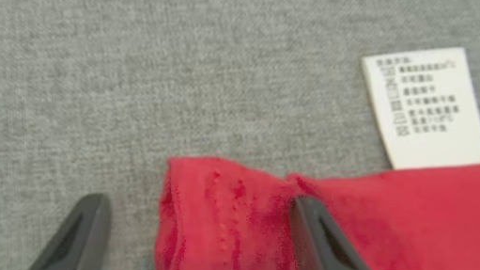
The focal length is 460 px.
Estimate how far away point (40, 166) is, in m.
0.100
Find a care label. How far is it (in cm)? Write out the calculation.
Position in the image: (429, 111)
Edges: (410, 50), (444, 165)
Span in the image = √((444 - 410)² + (165 - 50)²) = 120 px
Real span ≈ 3.0 cm
Depth = focal length × real span / span in the image = 460 × 3.0 / 120 = 11.5 cm
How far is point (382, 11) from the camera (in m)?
0.118
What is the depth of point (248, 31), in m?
0.114
